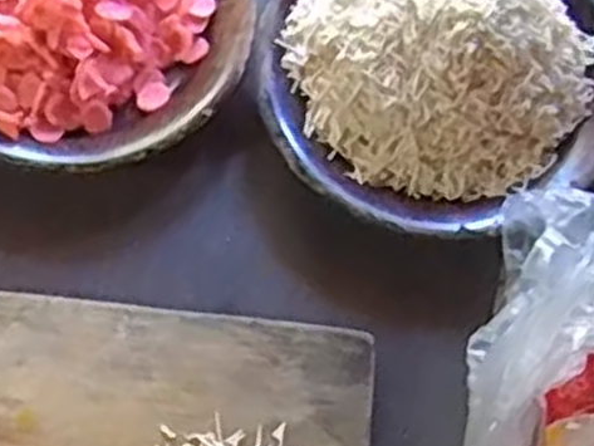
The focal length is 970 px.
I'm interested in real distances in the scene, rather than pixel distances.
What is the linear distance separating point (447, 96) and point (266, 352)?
0.15 metres

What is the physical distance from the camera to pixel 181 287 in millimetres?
494

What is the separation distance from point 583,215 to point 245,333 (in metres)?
0.17

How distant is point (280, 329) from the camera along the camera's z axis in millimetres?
469

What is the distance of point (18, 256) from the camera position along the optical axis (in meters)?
0.49

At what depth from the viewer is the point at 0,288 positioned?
0.48m

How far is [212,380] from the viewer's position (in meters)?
0.46

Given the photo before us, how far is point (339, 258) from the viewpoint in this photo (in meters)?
0.49

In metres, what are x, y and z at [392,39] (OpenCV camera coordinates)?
(0.046, -0.088, 0.487)

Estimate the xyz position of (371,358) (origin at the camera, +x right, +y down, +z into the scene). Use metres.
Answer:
(0.035, 0.065, 0.466)

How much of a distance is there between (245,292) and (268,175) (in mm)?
63

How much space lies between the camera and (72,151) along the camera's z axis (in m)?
0.49

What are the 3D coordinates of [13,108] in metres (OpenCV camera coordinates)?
(-0.144, -0.058, 0.497)

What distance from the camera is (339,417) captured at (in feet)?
1.49

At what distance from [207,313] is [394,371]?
97 millimetres

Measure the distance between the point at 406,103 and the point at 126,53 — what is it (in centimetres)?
14.6

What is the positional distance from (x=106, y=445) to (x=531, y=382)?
19.4 cm

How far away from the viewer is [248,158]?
51.4 cm
